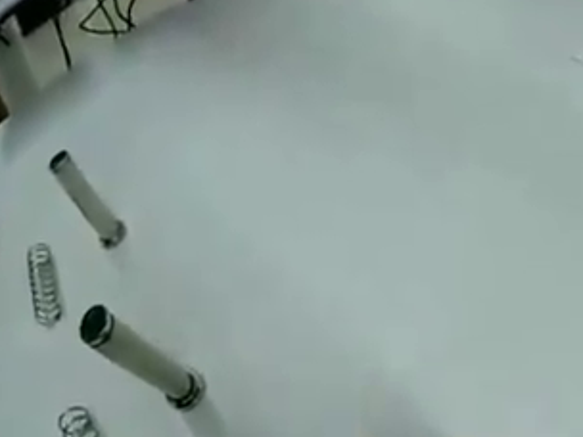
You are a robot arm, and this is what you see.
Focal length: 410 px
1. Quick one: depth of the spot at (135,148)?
10.4in.
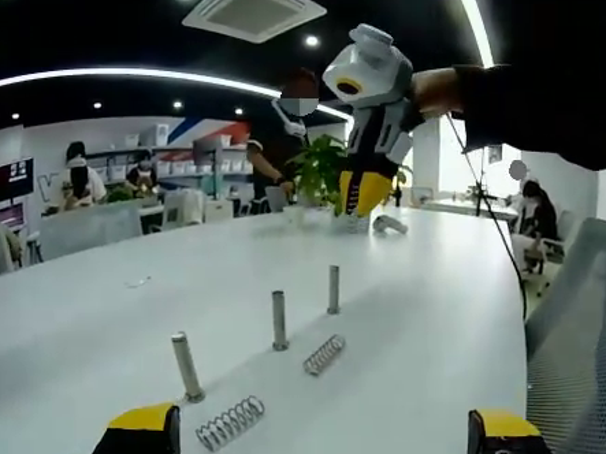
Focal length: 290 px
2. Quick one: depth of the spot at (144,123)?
169.9in.
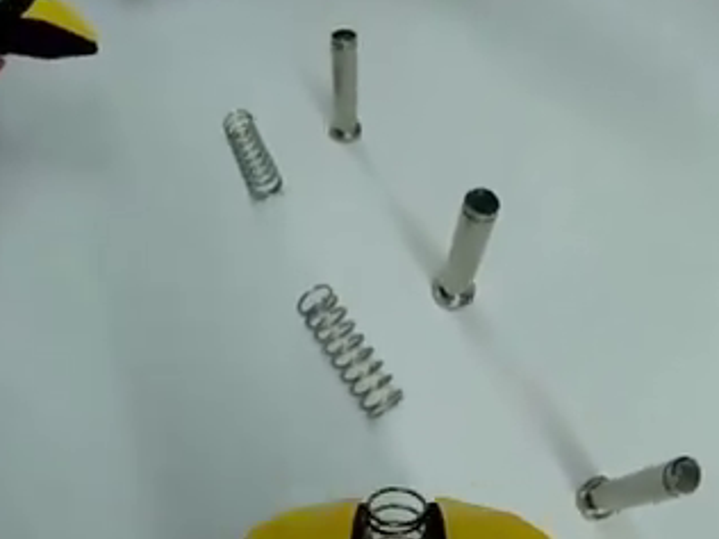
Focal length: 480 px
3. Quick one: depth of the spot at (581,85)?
10.7in.
